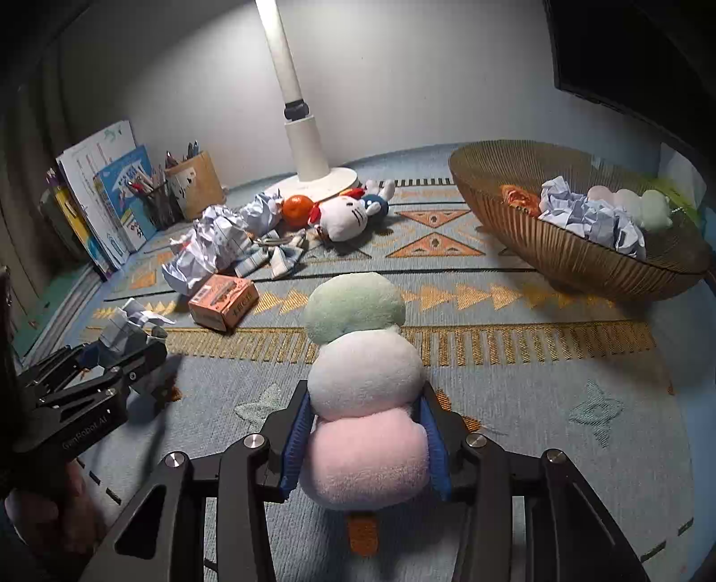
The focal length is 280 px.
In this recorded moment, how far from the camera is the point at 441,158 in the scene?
0.38m

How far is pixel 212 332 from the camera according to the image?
212 millimetres

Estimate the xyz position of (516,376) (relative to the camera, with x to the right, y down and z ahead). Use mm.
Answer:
(91, 35, 141)

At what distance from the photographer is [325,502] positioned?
0.08 meters

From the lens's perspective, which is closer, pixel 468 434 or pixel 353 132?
pixel 468 434

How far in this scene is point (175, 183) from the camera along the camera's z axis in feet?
1.25

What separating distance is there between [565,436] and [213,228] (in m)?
0.33

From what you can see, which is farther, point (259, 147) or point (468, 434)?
point (259, 147)

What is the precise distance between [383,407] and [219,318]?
16.1cm

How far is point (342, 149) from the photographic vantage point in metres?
0.41

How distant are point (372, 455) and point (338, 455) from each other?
0.037 feet

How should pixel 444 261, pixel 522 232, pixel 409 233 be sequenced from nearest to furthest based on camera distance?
pixel 522 232 < pixel 444 261 < pixel 409 233

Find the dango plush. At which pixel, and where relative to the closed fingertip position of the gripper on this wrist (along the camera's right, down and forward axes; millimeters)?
[365, 385], offset (0, -11, -30)

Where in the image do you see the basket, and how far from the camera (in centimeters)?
(560,251), 12.2 centimeters

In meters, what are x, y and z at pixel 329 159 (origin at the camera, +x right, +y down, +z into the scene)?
(-0.056, -0.276, 0.426)

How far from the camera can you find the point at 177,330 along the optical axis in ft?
0.74

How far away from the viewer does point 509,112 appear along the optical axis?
306 mm

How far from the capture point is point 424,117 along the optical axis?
0.35m

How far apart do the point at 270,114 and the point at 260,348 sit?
0.43 metres
